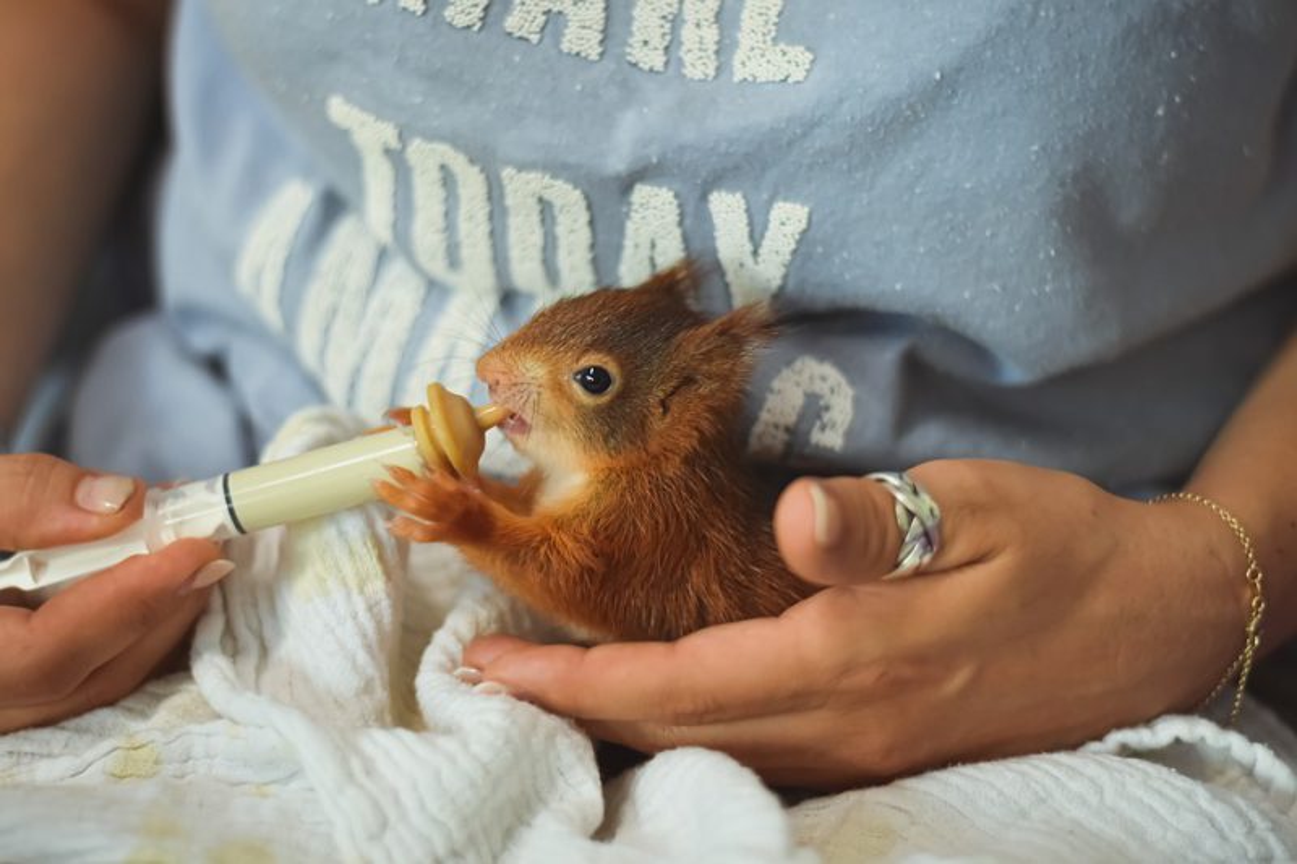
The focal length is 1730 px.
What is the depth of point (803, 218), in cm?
41.8
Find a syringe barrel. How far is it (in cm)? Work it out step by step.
Location: (318, 480)
Endpoints: (229, 508), (417, 446)
Size in pixels = √((417 − 229)² + (508 − 446)²) = 198 px
Physical size ≈ 4.5 cm
Depth = focal length × physical size / size in pixels = 1730 × 4.5 / 198 = 39.3 cm
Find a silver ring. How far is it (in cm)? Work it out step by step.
Location: (911, 522)
Endpoints: (902, 472), (921, 568)
Size in pixels = √((921 − 902)² + (568 − 472)²) = 98 px
Physical size ≈ 2.1 cm
Depth = focal length × physical size / size in pixels = 1730 × 2.1 / 98 = 37.1 cm
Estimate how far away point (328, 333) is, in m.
0.480
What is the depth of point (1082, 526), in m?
0.404
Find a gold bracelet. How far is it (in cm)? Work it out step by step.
Location: (1254, 610)
Endpoints: (1221, 506), (1237, 720)
Size in pixels = √((1237 − 1221)² + (720 − 506)²) = 215 px
Physical size ≈ 5.4 cm
Depth = focal length × physical size / size in pixels = 1730 × 5.4 / 215 = 43.5 cm
